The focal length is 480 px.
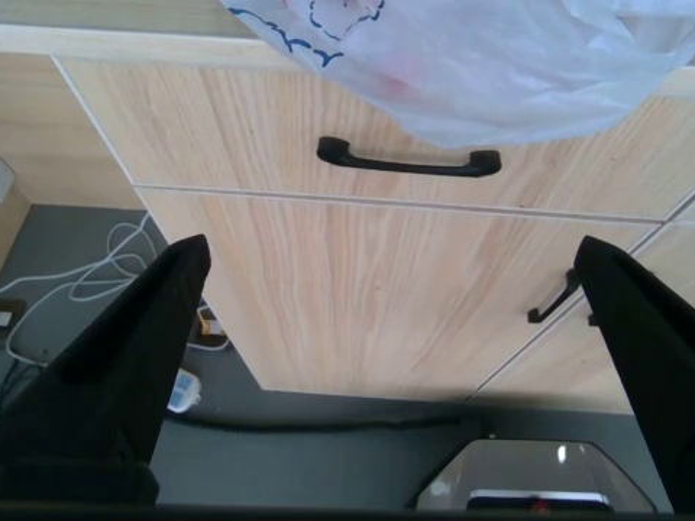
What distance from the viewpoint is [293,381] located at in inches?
36.78

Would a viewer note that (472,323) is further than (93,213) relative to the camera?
No

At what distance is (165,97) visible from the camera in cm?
32.3

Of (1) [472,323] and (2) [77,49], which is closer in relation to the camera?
(2) [77,49]

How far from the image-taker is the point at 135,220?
1213mm

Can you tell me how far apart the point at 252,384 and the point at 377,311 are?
55.7 centimetres

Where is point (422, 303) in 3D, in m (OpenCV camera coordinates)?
(0.088, 0.052, 0.574)

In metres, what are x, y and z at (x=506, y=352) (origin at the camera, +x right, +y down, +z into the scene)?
(0.235, 0.137, 0.712)

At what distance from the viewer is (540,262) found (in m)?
0.472

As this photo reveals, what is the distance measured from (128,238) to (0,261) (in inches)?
11.25

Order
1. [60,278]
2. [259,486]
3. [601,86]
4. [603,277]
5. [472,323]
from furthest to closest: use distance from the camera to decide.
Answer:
[60,278]
[259,486]
[472,323]
[601,86]
[603,277]

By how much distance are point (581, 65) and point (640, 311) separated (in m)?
0.144

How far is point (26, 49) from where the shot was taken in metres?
0.296

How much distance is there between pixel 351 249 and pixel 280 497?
0.705m

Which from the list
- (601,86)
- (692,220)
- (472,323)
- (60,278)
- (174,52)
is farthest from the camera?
(60,278)

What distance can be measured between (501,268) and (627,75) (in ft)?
0.964

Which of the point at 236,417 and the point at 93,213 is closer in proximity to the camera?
the point at 236,417

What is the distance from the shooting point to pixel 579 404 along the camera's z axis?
3.117 ft

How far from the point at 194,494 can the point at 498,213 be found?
0.872 m

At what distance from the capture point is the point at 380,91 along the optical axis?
0.238 m

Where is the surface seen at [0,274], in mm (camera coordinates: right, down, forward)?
(-809, 33, 1151)

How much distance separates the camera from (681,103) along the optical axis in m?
0.293

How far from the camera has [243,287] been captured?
57.1cm
